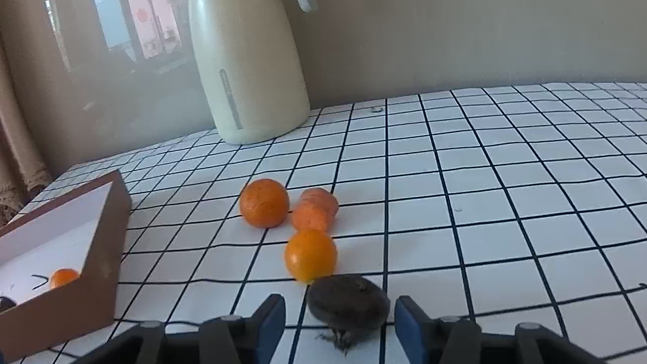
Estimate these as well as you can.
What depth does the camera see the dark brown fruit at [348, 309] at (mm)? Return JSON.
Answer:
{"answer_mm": 171}
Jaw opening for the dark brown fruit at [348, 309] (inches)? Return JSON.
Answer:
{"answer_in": 1.3}
